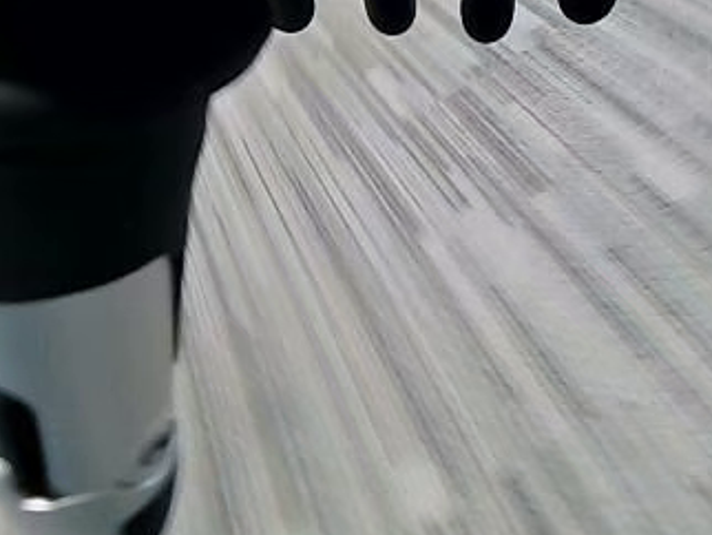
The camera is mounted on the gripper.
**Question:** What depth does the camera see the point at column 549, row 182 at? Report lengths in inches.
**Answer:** 26.9 in.

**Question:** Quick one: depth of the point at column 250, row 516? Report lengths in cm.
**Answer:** 59.5 cm.

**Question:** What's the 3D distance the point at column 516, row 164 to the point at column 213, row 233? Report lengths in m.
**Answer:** 0.347 m.

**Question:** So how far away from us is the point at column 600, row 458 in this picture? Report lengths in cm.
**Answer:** 52.2 cm.

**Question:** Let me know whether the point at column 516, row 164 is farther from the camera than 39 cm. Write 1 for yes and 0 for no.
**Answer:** 1

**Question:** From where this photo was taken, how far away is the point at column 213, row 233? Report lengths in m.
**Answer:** 0.803 m.

